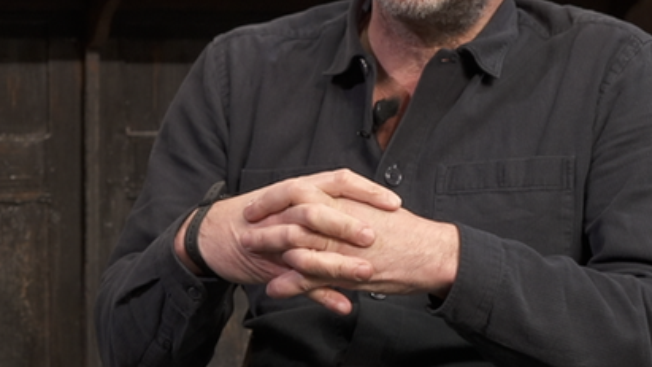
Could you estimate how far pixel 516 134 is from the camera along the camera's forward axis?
377 cm

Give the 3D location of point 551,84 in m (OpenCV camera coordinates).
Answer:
(0.27, -0.12, 3.81)

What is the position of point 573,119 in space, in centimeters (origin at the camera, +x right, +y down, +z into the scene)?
(29, -7, 375)

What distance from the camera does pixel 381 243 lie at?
129 inches

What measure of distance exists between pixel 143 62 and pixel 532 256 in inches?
116

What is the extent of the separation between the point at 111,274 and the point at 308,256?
0.63 metres

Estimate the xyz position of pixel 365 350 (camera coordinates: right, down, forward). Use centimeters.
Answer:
(5, 19, 368)

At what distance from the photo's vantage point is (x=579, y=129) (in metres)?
3.74

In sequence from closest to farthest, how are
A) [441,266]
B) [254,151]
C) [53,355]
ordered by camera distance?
[441,266]
[254,151]
[53,355]

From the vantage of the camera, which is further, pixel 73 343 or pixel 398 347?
pixel 73 343

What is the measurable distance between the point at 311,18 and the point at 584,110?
0.57 m

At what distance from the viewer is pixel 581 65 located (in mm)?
3826

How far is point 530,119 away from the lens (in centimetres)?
378

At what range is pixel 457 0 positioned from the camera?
3.89 m

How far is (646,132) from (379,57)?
0.51 meters

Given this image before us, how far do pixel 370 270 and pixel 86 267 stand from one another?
9.47 feet

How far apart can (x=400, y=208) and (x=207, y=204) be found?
341 mm

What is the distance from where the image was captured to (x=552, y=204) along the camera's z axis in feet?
12.2

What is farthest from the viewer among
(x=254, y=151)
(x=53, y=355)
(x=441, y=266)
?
(x=53, y=355)

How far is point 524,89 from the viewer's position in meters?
3.83

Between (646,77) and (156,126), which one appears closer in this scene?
(646,77)

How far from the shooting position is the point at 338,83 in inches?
156

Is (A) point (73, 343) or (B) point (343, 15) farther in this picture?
(A) point (73, 343)
